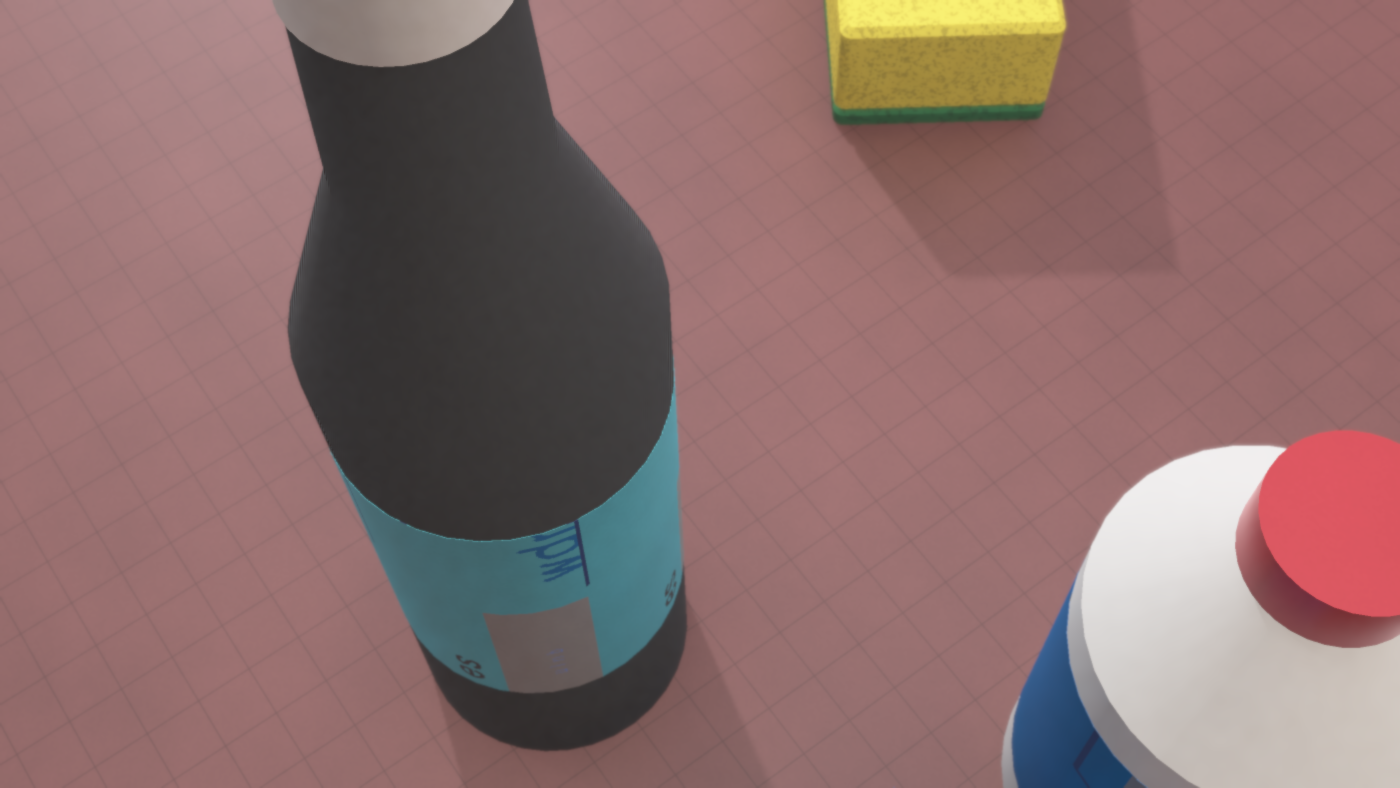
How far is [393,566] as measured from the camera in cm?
30.0

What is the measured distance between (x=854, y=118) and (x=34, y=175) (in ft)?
0.716

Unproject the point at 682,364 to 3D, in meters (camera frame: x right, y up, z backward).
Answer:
(-0.004, 0.007, -0.418)

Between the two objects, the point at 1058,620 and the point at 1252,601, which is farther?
the point at 1058,620

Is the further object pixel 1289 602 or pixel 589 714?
pixel 589 714

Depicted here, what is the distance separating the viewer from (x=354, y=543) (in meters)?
0.396

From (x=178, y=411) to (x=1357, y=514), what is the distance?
10.98 inches

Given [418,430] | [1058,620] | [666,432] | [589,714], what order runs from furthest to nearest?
[589,714] → [1058,620] → [666,432] → [418,430]

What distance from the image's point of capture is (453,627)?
1.018ft

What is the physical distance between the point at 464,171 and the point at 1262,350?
0.880ft

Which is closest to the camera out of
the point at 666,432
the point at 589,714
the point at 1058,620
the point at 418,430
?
the point at 418,430

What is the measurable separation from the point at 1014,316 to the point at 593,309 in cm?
20.5

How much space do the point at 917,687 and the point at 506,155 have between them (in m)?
0.204

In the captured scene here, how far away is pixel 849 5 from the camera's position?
0.423m

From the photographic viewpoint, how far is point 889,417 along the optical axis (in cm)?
41.0

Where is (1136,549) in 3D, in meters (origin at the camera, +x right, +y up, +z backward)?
(0.073, -0.026, -0.282)

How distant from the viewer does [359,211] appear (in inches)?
8.63

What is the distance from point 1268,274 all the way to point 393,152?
0.944 feet

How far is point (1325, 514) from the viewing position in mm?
249

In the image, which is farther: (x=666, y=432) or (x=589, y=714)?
(x=589, y=714)

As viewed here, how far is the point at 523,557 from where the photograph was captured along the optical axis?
10.90 inches

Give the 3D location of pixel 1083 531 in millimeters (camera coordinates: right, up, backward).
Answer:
(90, -32, -395)

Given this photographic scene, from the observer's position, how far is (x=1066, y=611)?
0.302m
